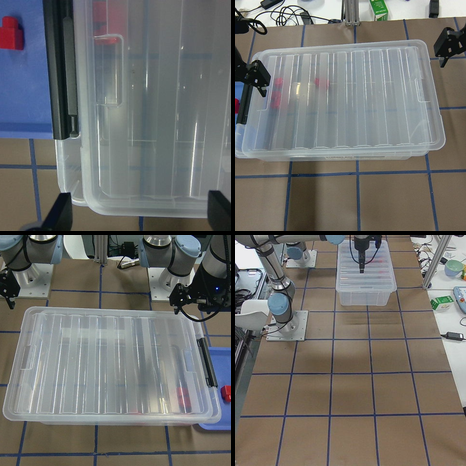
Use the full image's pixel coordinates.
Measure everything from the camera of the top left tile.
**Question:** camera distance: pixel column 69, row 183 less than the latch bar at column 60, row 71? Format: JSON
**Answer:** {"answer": false}

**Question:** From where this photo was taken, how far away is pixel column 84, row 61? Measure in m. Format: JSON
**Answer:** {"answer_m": 0.264}

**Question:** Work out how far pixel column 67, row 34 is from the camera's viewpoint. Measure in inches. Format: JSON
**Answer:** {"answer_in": 10.4}

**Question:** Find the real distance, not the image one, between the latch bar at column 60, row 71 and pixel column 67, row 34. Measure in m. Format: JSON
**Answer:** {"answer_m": 0.044}

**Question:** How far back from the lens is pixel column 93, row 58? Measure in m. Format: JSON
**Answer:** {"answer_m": 0.269}

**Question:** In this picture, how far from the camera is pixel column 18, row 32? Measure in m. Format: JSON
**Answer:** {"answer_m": 0.416}

